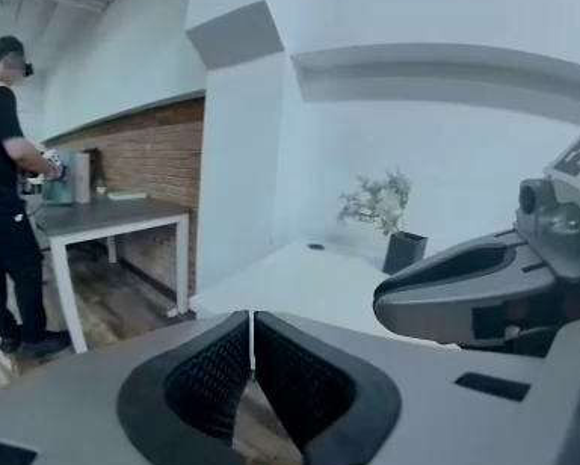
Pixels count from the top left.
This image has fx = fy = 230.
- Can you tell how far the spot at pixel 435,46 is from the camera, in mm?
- 555 mm
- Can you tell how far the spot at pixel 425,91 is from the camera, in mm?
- 711 mm
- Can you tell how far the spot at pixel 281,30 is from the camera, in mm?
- 648 mm
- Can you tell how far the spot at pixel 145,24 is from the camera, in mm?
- 1044 mm
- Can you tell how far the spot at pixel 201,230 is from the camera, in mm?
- 1055 mm
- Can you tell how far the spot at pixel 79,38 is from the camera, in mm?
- 1547 mm
